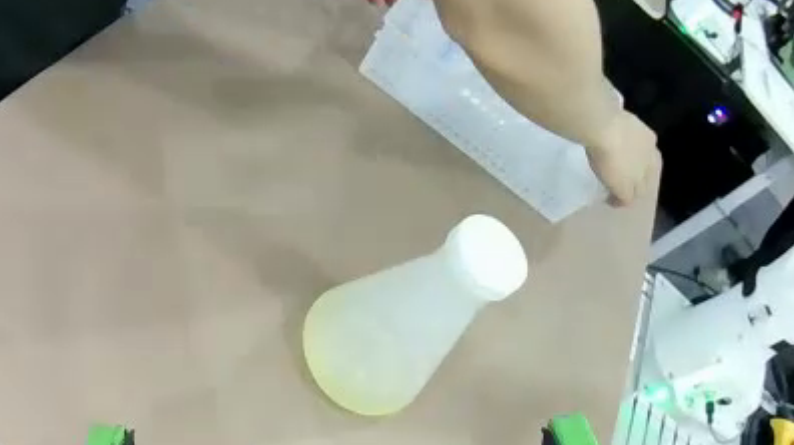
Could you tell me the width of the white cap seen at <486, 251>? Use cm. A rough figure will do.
It measures about 5cm.

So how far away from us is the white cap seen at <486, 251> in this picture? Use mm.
Estimated at 418mm.

